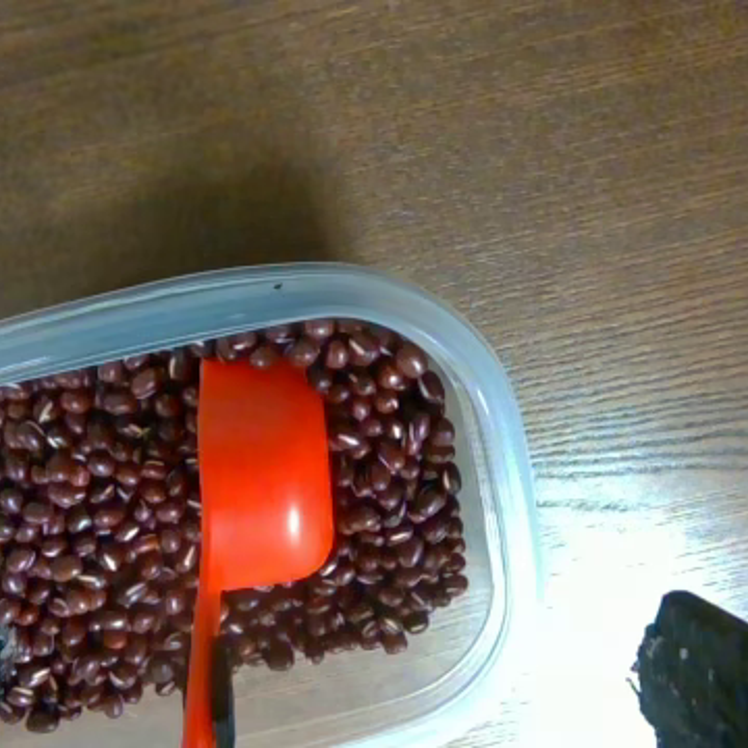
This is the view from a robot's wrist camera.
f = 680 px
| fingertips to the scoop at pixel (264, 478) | 2.2 in |
